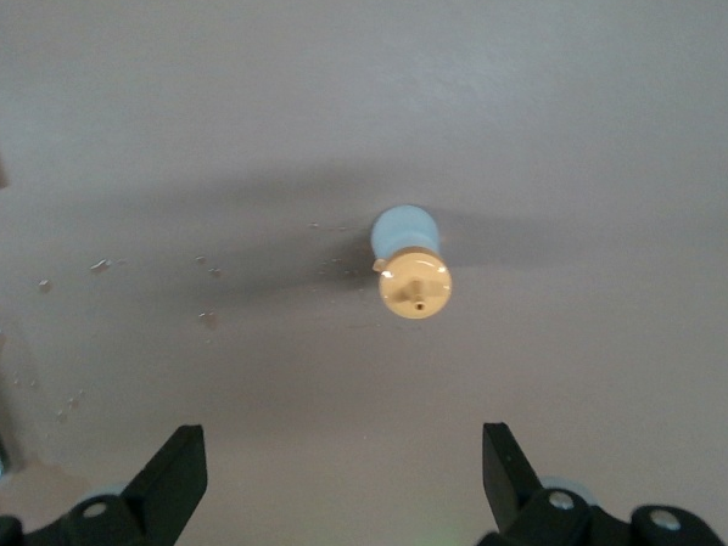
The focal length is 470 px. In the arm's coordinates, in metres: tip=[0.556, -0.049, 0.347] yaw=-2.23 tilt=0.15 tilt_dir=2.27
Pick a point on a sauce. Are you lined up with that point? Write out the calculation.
Sauce: pixel (409, 273)
Where the gripper would land: (372, 230)
Gap right in the image ≈ 0.031 m
Gap up in the image ≈ 0.000 m
Image right, in the arm's axes = (cos(yaw), sin(yaw)) = (cos(-2.23), sin(-2.23)) = (-0.612, -0.790)
Image up, in the arm's axes = (-sin(yaw), cos(yaw)) = (0.790, -0.612)
Move = gap right · image right + gap up · image up = 0.031 · (-0.612, -0.790) + 0.000 · (0.790, -0.612) = (-0.019, -0.024) m
Goal = tip + move = (0.556, -0.049) + (-0.019, -0.024) = (0.537, -0.073) m
Length of the move = √((-0.019)² + (-0.024)²) = 0.031 m
Lined up (within 0.02 m)? 0.031 ≥ 0.02, so no
